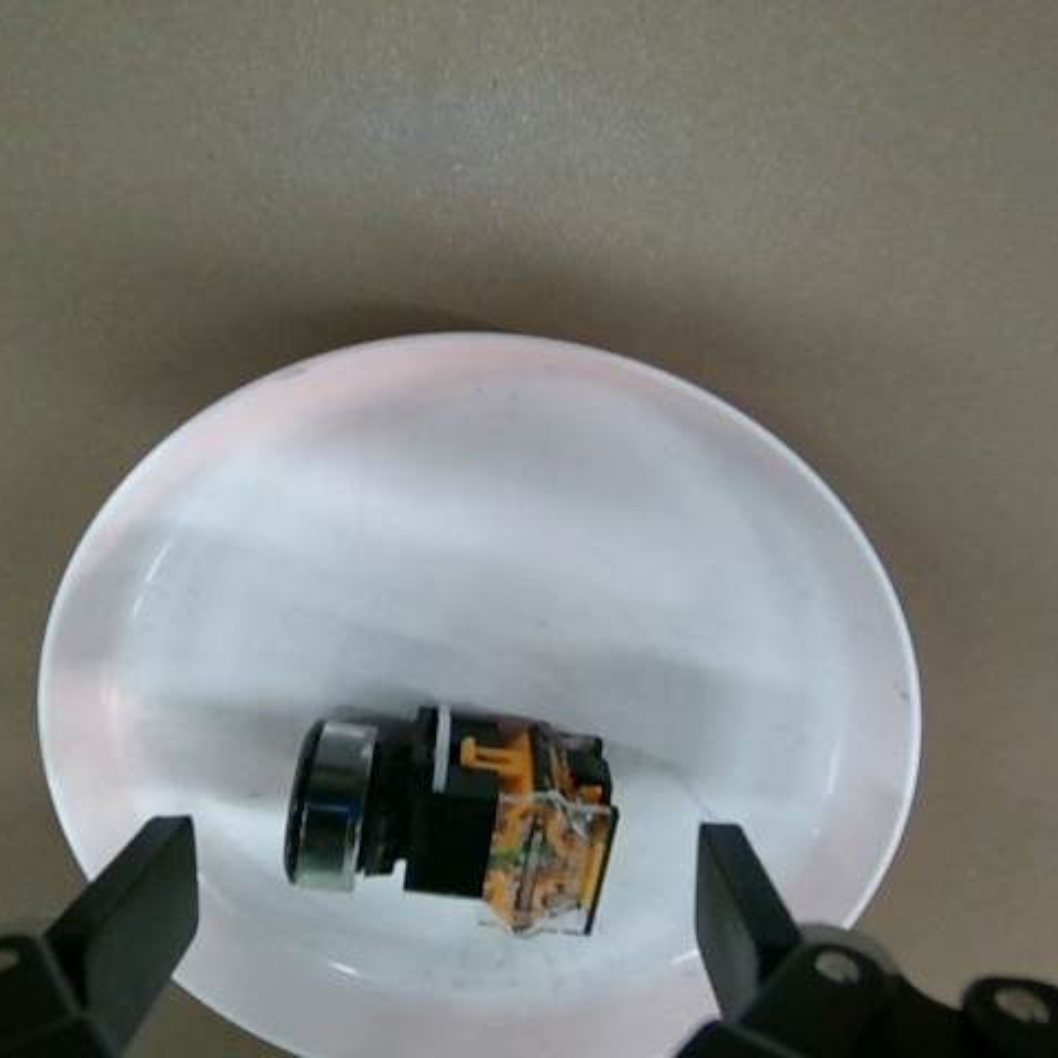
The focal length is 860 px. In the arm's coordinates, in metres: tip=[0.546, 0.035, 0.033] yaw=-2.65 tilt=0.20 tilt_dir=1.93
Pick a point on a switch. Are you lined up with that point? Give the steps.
Switch: pixel (457, 818)
Where the gripper would land: (457, 818)
Offset right in the image ~ 0.000 m
Offset up in the image ~ 0.000 m
Image right, in the arm's axes = (cos(yaw), sin(yaw)) = (cos(-2.65), sin(-2.65)) = (-0.882, -0.472)
Image up, in the arm's axes = (-sin(yaw), cos(yaw)) = (0.472, -0.882)
Move = offset right * image right + offset up * image up = 0.000 * (-0.882, -0.472) + 0.000 * (0.472, -0.882) = (0.000, 0.000) m
Goal = tip + move = (0.546, 0.035) + (0.000, 0.000) = (0.546, 0.035) m
Distance to move = sqrt(0.000**2 + 0.000**2) = 0.000 m
Lined up (within 0.02 m)? 0.000 < 0.02, so yes
